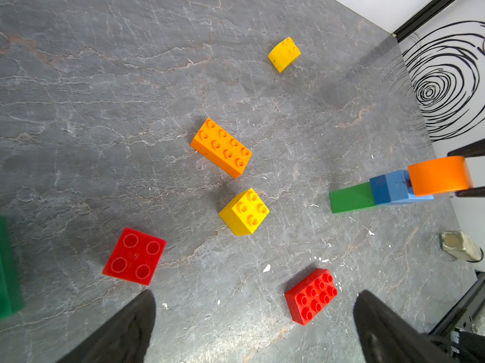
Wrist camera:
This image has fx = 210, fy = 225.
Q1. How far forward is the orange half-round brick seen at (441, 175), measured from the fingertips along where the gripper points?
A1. 12 centimetres

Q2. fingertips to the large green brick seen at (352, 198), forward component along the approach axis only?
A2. 19 centimetres

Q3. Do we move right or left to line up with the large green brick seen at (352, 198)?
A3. right

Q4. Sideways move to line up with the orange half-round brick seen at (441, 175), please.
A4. right: 18 centimetres

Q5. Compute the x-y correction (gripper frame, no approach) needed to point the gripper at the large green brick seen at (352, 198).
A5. right: 14 centimetres; down: 7 centimetres

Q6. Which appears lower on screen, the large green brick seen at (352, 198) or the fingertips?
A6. the fingertips

